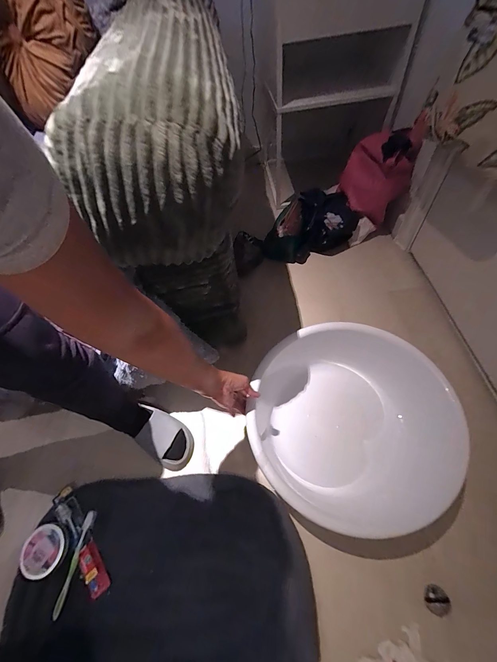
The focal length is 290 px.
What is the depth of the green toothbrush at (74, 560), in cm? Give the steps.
Opposite edges: (92, 510), (55, 621)
Physical size parallel to the image plane ≈ 24.5 cm
Apparent size = sqrt((92 - 55)^2 + (621 - 510)^2) = 117 px
Distance = focal length * physical size / apparent size = 290 * 24.5 / 117 = 60.7 cm
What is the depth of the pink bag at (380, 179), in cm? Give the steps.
Opposite edges: (388, 132), (343, 193)
Physical size parallel to the image plane ≈ 27.0 cm
Apparent size = sqrt((388 - 343)^2 + (193 - 132)^2) = 76 px
Distance = focal length * physical size / apparent size = 290 * 27.0 / 76 = 103.0 cm
